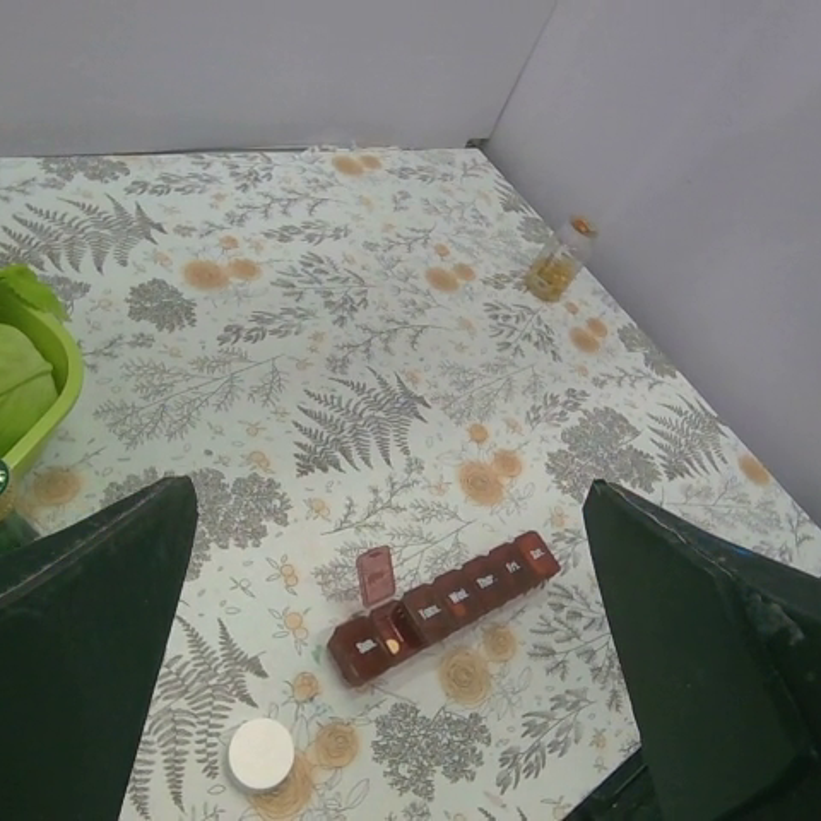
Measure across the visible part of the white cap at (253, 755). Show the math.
True span ≈ 3.8 cm
Opposite edges: (228, 755), (295, 755)
Span in pixels = 295 − 228 = 67 px
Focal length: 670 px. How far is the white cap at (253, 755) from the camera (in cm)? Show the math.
Distance = focal length × true span / span in pixels = 670 × 3.8 / 67 = 38.0 cm
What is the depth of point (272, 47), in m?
0.706
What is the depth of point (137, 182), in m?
0.662
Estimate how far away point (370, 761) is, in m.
0.415
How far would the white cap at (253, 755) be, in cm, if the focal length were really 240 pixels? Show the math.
Distance = focal length × true span / span in pixels = 240 × 3.8 / 67 = 13.6 cm
